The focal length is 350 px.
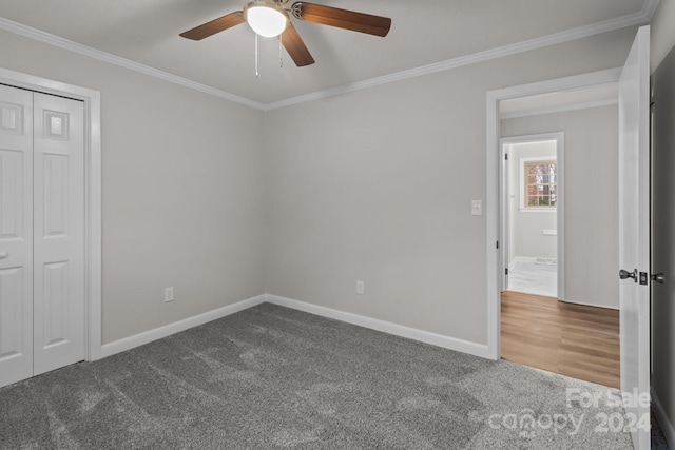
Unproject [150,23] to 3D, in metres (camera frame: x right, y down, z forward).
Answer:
(-1.24, -1.33, 2.31)

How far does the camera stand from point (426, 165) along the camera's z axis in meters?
3.11

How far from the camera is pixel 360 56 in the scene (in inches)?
112

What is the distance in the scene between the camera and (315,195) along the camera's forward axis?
12.7 feet

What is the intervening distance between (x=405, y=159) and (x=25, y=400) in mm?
3265

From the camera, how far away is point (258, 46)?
2.64 metres

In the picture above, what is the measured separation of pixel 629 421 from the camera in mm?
1950

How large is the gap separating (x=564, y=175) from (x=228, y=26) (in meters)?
4.24

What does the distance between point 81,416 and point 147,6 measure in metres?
2.46

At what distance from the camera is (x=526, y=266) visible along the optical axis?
275 inches

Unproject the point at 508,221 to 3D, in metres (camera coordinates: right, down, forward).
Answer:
(3.12, -0.06, 6.38)

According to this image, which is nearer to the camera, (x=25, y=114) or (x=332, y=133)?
(x=25, y=114)

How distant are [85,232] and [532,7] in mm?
3504

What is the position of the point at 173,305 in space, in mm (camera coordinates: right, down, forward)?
(-1580, 772, 3375)

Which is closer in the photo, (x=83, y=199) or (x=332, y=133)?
(x=83, y=199)

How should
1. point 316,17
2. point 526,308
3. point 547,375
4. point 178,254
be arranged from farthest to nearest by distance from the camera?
point 526,308, point 178,254, point 547,375, point 316,17

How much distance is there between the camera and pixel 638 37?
1.66 meters

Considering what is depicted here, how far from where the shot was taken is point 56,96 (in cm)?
258

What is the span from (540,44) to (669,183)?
1.35 meters

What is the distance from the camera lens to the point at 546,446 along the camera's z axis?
181cm

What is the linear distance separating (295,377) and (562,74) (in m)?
2.88

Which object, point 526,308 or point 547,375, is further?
point 526,308

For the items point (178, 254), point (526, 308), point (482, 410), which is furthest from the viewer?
point (526, 308)
